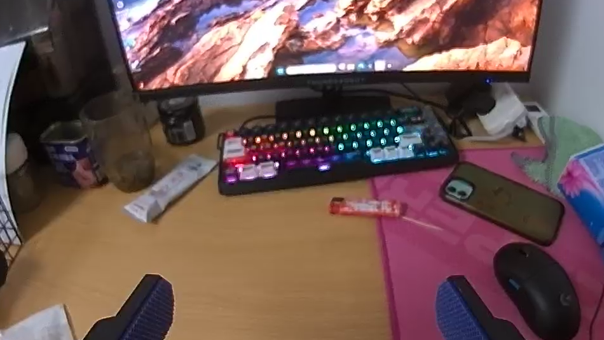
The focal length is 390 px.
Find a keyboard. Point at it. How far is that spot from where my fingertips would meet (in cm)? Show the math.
Where the fingertips would meet: at (305, 278), depth ~ 12.9 cm
Keyboard: at (386, 141), depth ~ 50.7 cm
Ahead = object depth - fingertip depth = 50.7 - 12.9 = 37.8 cm
Right of the fingertips ~ 11.0 cm
Down from the fingertips ~ -7.3 cm
Distance = sqrt(ahead**2 + right**2 + down**2) = sqrt(37.8**2 + 11.0**2 + (-7.3)**2) = 40.0 cm
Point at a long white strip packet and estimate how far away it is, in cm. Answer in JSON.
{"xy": [146, 207], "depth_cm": 45.8}
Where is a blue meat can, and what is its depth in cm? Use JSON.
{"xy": [65, 141], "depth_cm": 47.0}
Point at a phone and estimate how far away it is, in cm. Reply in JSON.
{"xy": [479, 190], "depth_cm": 44.2}
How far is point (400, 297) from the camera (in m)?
0.353
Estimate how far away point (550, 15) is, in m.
0.514
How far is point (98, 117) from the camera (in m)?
0.484
